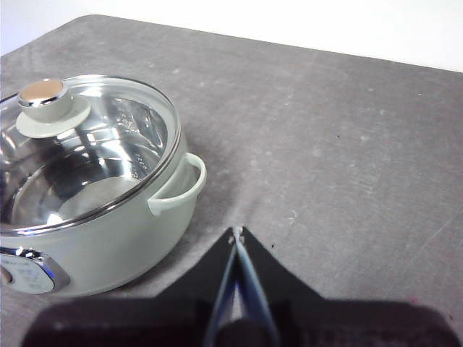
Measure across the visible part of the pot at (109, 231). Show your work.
Real size ≈ 25.1 cm
Edge pixels: (103, 75), (103, 291)
Size in the image = 291 - 75 = 216 px
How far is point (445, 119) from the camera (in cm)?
54.8
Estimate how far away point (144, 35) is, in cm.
83.3
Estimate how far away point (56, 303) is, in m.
0.357
